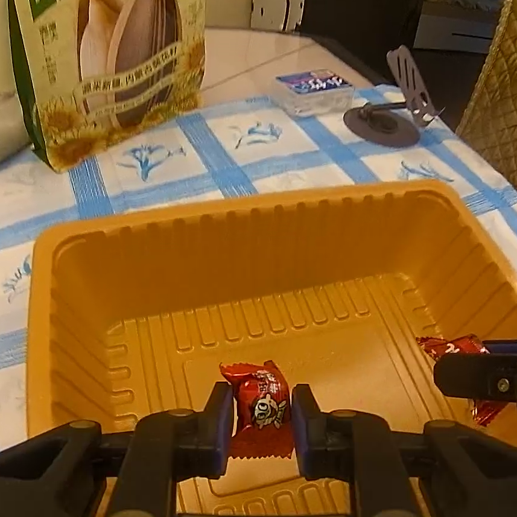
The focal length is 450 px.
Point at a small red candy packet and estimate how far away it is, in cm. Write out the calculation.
Pixel: (263, 431)
Edge pixels: (253, 364), (261, 457)
Size in pixels = √((261 - 253)² + (457 - 364)²) = 93 px
Actual size ≈ 3.1 cm
Distance = focal length · actual size / size in pixels = 450 · 3.1 / 93 = 15.0 cm
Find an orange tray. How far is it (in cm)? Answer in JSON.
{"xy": [327, 284], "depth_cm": 31.1}
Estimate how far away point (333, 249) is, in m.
0.296
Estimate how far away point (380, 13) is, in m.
0.807
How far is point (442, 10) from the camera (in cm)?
263.9
